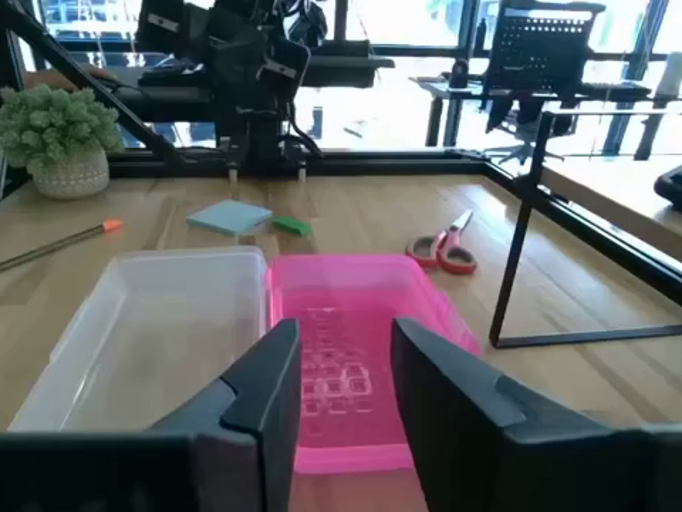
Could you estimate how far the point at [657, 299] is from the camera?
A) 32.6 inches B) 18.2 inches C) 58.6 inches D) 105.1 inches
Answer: B)
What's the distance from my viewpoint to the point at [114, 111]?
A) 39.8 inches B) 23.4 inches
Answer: B)
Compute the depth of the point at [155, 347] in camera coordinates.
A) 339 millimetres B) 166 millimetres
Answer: A)
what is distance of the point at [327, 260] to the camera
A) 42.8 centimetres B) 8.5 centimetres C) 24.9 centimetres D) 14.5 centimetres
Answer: A)
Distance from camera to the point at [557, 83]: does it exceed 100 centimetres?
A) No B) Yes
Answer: B)
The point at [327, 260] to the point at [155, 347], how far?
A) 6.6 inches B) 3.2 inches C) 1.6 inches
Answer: A)
